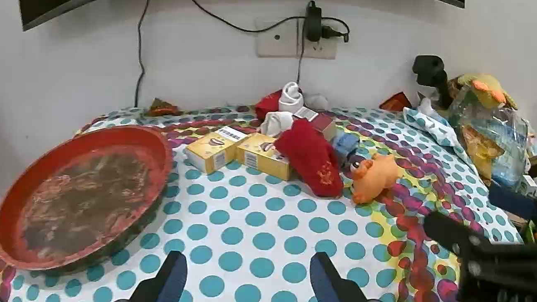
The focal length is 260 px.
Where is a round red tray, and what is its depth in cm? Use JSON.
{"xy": [75, 206], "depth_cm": 33.1}
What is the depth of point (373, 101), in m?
0.551
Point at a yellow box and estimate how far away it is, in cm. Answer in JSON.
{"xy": [210, 152], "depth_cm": 36.8}
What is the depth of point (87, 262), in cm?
24.1
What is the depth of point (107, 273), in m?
0.245
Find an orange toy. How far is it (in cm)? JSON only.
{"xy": [377, 174], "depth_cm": 29.2}
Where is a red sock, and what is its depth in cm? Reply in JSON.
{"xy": [310, 153], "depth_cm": 31.0}
